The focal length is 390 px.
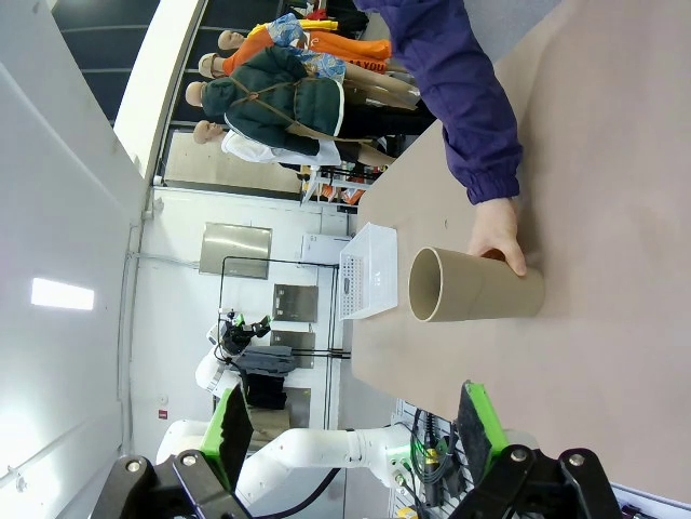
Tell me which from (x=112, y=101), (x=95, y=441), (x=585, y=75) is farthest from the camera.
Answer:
(x=112, y=101)

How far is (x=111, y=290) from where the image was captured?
3215mm

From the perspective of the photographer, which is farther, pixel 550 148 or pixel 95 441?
pixel 95 441

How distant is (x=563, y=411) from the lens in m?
0.392

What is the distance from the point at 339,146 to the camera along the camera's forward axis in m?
2.437

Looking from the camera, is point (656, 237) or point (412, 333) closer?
point (656, 237)

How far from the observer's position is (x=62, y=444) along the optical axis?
212.3 cm

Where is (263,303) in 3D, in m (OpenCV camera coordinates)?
(-0.904, 0.339, 4.179)

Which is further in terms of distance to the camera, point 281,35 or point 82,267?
point 82,267

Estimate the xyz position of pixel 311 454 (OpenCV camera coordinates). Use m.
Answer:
(-0.092, 0.466, 0.925)

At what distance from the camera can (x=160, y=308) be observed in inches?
153.26

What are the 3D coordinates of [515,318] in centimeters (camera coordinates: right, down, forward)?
(23.1, 6.4, 50.3)

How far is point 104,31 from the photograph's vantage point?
340.8cm

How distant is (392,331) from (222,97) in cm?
156.7

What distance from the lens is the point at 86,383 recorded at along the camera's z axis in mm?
2681

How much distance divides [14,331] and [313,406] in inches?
126.54

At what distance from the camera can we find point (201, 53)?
413.3 cm

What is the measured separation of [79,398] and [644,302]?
3446mm

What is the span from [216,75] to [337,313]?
9.608 feet

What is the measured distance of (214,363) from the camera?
3.684 ft

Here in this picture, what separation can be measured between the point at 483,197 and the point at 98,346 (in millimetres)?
3539

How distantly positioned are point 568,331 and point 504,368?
134 mm

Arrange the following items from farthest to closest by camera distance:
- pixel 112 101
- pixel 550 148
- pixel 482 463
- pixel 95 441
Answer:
pixel 112 101, pixel 95 441, pixel 550 148, pixel 482 463
